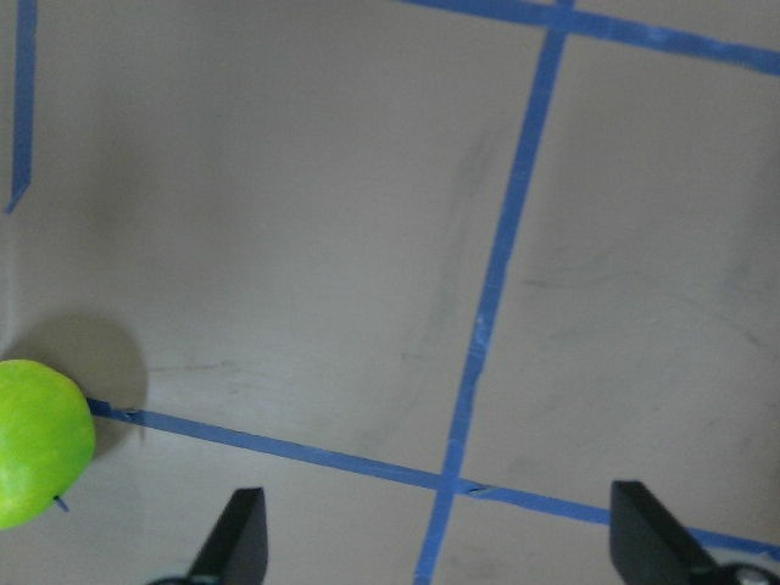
| required lateral move for the green apple at 46,427 | left |
| forward distance from the fingertips along the tool axis to the green apple at 46,427 | 11.3 cm |
